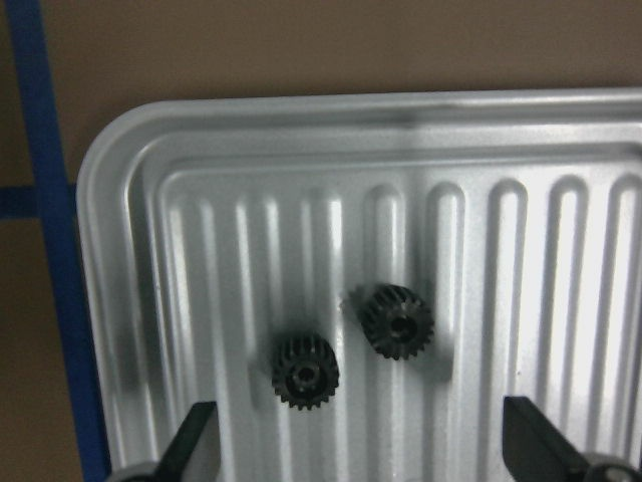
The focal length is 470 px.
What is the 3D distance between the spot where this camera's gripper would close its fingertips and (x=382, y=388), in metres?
0.013

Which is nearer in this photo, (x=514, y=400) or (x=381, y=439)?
(x=514, y=400)

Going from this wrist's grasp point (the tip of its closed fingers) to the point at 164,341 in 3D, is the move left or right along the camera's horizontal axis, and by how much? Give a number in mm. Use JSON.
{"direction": "left", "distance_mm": 66}

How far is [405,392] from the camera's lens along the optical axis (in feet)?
0.552

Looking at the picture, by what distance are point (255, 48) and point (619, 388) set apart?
0.576ft

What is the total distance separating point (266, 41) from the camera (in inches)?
5.67

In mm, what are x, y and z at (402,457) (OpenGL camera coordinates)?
(30, -80, -173)

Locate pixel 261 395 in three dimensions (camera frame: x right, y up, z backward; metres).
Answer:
(-0.022, -0.055, -0.166)

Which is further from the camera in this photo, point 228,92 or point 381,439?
point 381,439

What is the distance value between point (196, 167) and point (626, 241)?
0.484ft

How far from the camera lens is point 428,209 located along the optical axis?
0.509 ft

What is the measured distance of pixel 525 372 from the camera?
16.9 cm

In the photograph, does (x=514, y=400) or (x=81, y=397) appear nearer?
(x=514, y=400)

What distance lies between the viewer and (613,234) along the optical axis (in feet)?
0.523

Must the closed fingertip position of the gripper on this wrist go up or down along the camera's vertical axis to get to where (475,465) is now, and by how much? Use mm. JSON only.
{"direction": "down", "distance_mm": 27}

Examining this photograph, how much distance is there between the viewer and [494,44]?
147mm

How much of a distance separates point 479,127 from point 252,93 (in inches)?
2.90

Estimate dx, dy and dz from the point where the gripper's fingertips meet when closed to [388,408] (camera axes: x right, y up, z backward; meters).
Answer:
(0.012, -0.003, -0.009)

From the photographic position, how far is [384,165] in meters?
0.152

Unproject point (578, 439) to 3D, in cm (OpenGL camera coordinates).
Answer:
(9.6, -7.5, -17.5)

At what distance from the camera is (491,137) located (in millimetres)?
151

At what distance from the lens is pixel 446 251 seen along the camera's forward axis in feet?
0.519

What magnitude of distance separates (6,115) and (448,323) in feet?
0.522

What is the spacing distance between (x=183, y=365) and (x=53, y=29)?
0.114 meters

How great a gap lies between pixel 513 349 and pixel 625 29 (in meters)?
0.112
